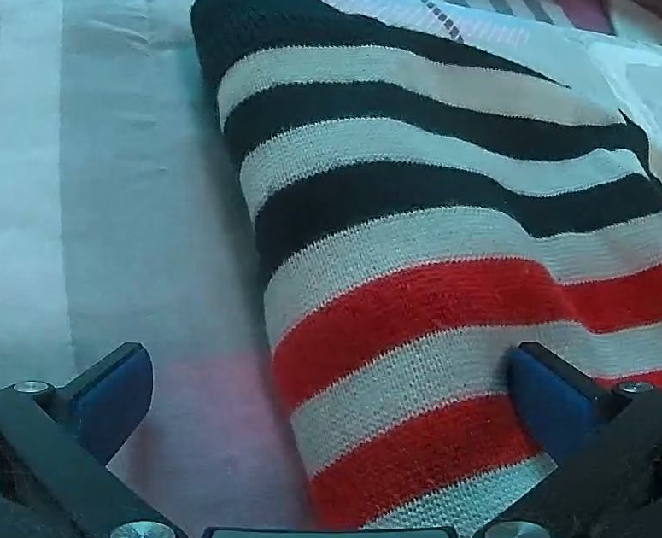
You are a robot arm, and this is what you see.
In this picture, how far from the camera is the spot at pixel x=191, y=401?
A: 0.079 meters
B: 0.158 meters
C: 0.315 meters
=> B
If you stretched a string from the spot at pixel x=191, y=401 straight to the spot at pixel x=148, y=171, how long would it be?
A: 0.075 meters
B: 0.157 meters
=> A
If you stretched a string from the spot at pixel x=597, y=472 straight to the spot at pixel x=642, y=10, how long would it be?
A: 6.042 meters
B: 1.571 meters
C: 3.081 meters
=> B
Distance of the spot at pixel x=246, y=513 relative to the spot at pixel x=207, y=404?
A: 0.030 meters
B: 0.089 meters
C: 0.052 meters
D: 0.018 meters
=> A
Find which of the spot at pixel x=642, y=10 and the spot at pixel x=148, y=171 lies farther from the camera.
A: the spot at pixel x=642, y=10
B: the spot at pixel x=148, y=171
=> A
How far away from the viewer does the spot at pixel x=246, y=513 sit?
A: 0.070 meters
B: 0.144 meters
=> B
At what distance from the camera does the spot at pixel x=611, y=2 appear?
A: 3.985 meters
B: 2.247 meters
C: 7.067 meters
D: 1.267 meters
=> D
At what distance from the camera does the spot at pixel x=207, y=404 appear?
A: 0.693 meters
B: 1.448 meters
C: 0.332 meters
D: 0.159 meters
=> D
